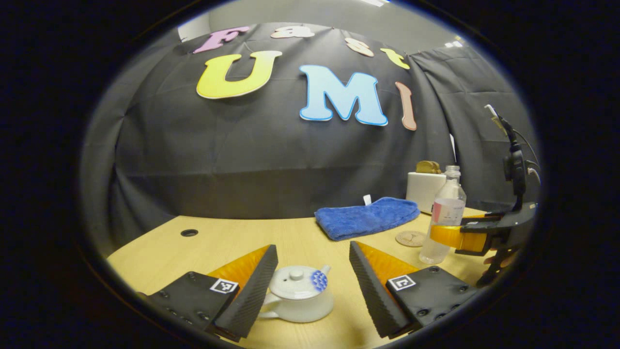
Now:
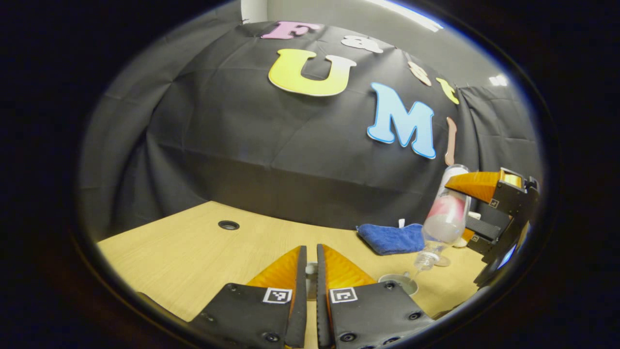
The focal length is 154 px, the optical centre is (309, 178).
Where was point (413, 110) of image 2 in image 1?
[352, 82]
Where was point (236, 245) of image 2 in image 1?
[191, 249]
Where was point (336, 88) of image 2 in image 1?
[260, 81]
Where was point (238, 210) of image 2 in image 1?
[200, 218]
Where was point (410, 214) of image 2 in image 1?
[374, 188]
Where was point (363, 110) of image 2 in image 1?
[294, 95]
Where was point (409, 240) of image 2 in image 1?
[374, 218]
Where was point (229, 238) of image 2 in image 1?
[191, 244]
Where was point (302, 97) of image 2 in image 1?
[228, 100]
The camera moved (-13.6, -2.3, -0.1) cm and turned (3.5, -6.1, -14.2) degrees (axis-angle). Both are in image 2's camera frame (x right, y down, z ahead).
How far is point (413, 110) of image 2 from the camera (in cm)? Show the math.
Match in image 1: (352, 82)
Lens distortion: too large to triangulate
Estimated depth ≈ 54.5 cm
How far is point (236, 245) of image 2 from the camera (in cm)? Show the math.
Match in image 1: (191, 249)
Lens distortion: too large to triangulate
Estimated depth ≈ 26.6 cm
